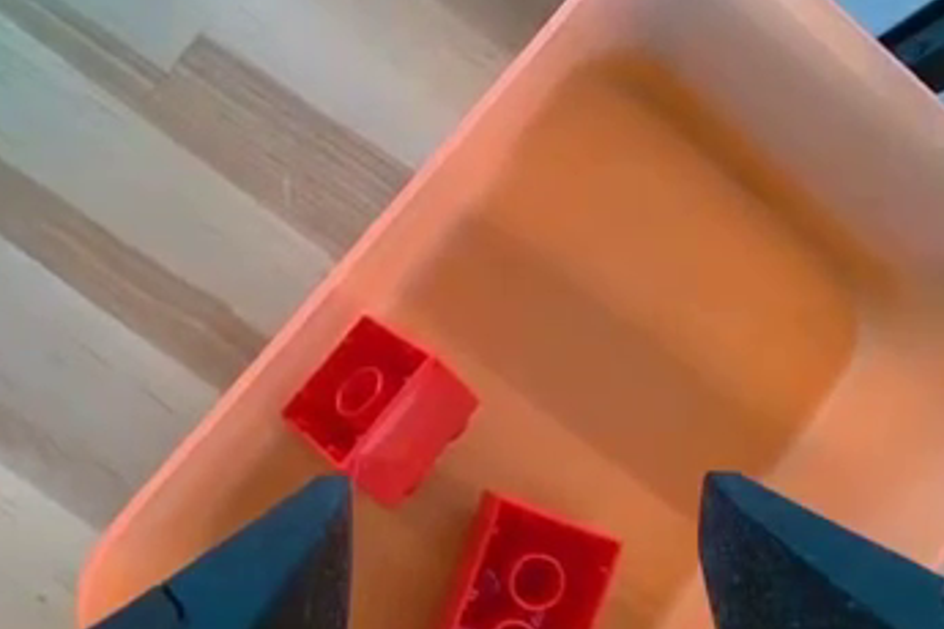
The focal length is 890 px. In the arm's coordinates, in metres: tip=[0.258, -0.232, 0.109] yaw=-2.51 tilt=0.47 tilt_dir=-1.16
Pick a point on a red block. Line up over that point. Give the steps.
Red block: at (534, 572)
Where the gripper would land: (442, 479)
Gap right in the image ≈ 0.019 m
Gap up in the image ≈ -0.021 m
Image right, in the arm's axes = (cos(yaw), sin(yaw)) = (cos(-2.51), sin(-2.51)) = (-0.807, -0.590)
Image up, in the arm's axes = (-sin(yaw), cos(yaw)) = (0.590, -0.807)
Move = gap right × image right + gap up × image up = 0.019 × (-0.807, -0.590) + (-0.021) × (0.590, -0.807) = (-0.028, 0.006) m
New position = tip + move = (0.258, -0.232) + (-0.028, 0.006) = (0.230, -0.226) m
Length of the move = √((-0.028)² + 0.006²) = 0.029 m
Lined up before moving (within 0.02 m)? 0.029 ≥ 0.02, so no
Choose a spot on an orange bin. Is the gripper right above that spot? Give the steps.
Orange bin: at (729, 269)
Where the gripper would land: (442, 479)
Gap right in the image ≈ 0.078 m
Gap up in the image ≈ 0.056 m
Image right, in the arm's axes = (cos(yaw), sin(yaw)) = (cos(-2.51), sin(-2.51)) = (-0.807, -0.590)
Image up, in the arm's axes = (-sin(yaw), cos(yaw)) = (0.590, -0.807)
Move = gap right × image right + gap up × image up = 0.078 × (-0.807, -0.590) + 0.056 × (0.590, -0.807) = (-0.030, -0.091) m
New position = tip + move = (0.258, -0.232) + (-0.030, -0.091) = (0.228, -0.323) m
Length of the move = √((-0.030)² + (-0.091)²) = 0.096 m
Lined up (within 0.02 m)? 0.096 ≥ 0.02, so no
